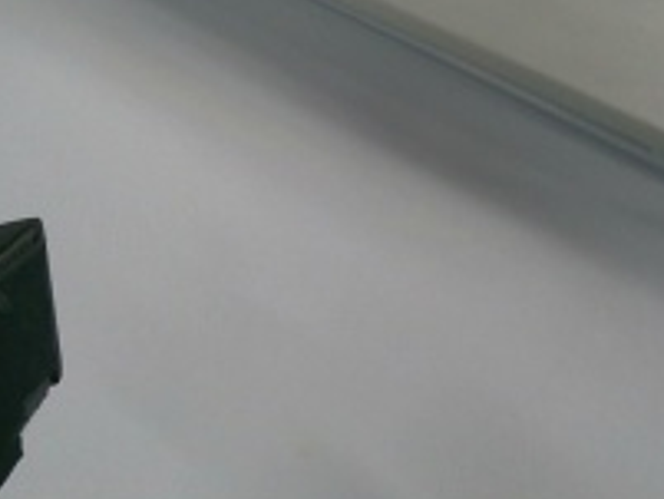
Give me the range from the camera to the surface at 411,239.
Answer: Estimated at 212 millimeters.
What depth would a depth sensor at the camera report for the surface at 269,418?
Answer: Around 183 millimeters.
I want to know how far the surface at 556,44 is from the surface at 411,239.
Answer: Around 88 millimeters.
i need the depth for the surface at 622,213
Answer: I'd say 214 millimeters.
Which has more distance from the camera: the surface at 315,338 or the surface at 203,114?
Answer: Farther: the surface at 203,114
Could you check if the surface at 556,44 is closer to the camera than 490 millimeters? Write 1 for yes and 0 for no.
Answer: 1
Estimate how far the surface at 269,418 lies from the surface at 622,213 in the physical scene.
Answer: 120 millimeters or so.
